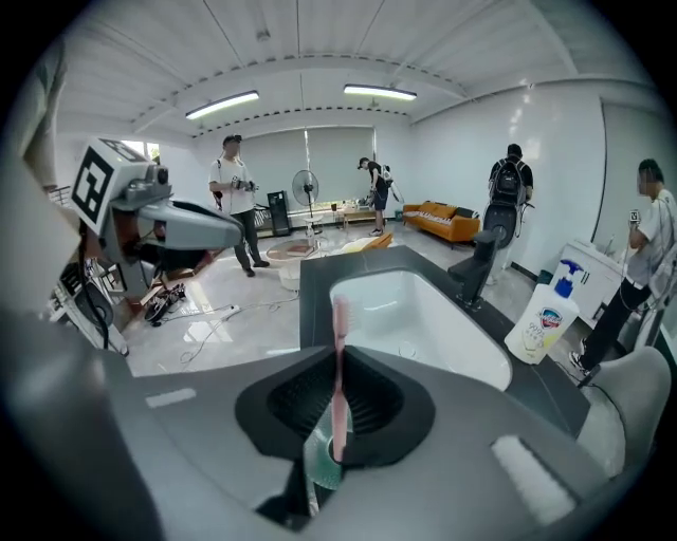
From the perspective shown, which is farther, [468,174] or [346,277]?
[468,174]

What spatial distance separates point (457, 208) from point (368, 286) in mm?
3214

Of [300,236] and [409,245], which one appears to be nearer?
[409,245]

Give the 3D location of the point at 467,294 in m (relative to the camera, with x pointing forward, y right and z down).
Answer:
(0.335, 0.315, 0.066)

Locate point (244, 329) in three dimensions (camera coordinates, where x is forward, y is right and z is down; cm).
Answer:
(131.6, -89.6, 57.4)

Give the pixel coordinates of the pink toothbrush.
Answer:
[339, 322]

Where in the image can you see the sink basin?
(423, 305)

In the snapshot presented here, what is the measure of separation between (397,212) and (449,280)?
4.09 metres

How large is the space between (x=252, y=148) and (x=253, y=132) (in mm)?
382

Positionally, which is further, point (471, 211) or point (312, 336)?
point (471, 211)

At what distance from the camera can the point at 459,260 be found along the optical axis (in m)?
2.07

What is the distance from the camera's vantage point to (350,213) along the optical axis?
355.7 cm

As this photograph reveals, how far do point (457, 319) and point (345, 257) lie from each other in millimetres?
439

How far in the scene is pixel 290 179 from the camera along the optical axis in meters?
3.49

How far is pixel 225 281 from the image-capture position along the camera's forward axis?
2.08m

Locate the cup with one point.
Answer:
(321,465)

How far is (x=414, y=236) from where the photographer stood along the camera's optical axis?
308.8 cm

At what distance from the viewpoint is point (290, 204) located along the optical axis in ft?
12.31

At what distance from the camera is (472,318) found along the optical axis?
0.30 meters

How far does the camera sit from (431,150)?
282.3cm
